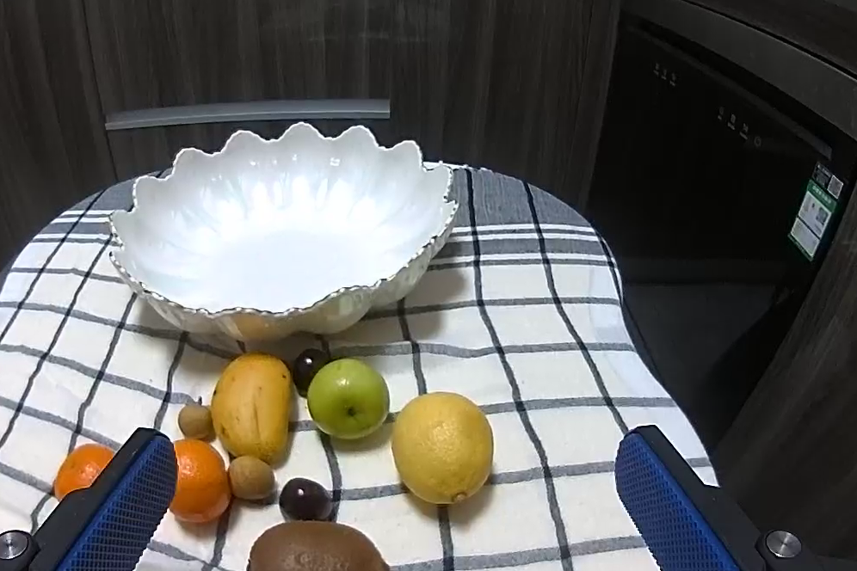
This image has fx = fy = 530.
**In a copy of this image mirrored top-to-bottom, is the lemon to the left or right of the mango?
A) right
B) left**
A) right

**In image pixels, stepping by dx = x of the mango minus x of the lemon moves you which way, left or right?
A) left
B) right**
A) left

